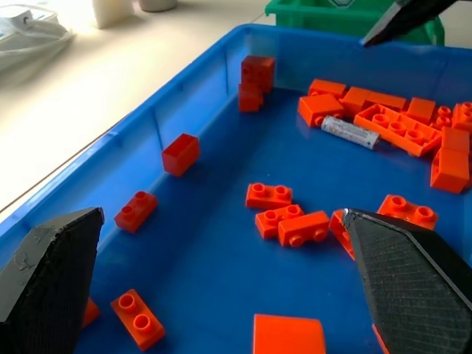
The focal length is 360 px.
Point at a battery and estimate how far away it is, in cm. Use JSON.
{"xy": [355, 134], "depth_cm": 28.1}
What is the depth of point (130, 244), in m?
0.23
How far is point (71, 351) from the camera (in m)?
0.07
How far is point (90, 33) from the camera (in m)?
0.52
